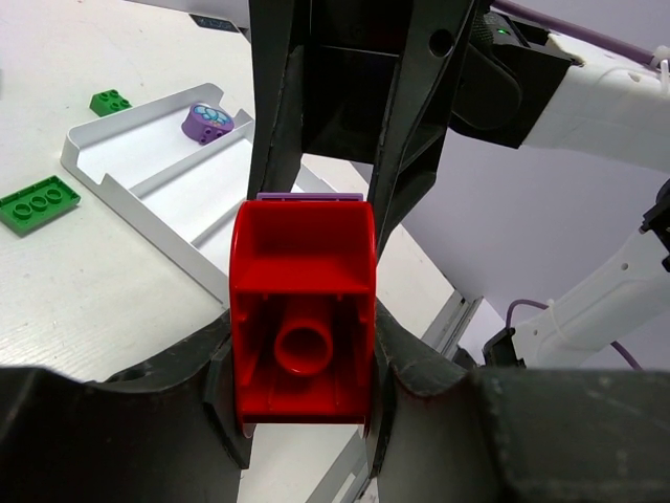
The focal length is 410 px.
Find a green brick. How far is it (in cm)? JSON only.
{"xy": [38, 203], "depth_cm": 37.2}
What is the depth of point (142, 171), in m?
0.47
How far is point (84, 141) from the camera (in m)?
0.43
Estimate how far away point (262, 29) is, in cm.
14.0
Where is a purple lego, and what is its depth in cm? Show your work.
Location: (205, 125)
Endpoints: (188, 115), (224, 134)
Size in the image = sqrt((224 - 188)^2 + (134 - 115)^2) = 41 px
Actual size ≈ 5.1 cm
Depth = focal length * actual size / size in the image = 410 * 5.1 / 41 = 51.0 cm
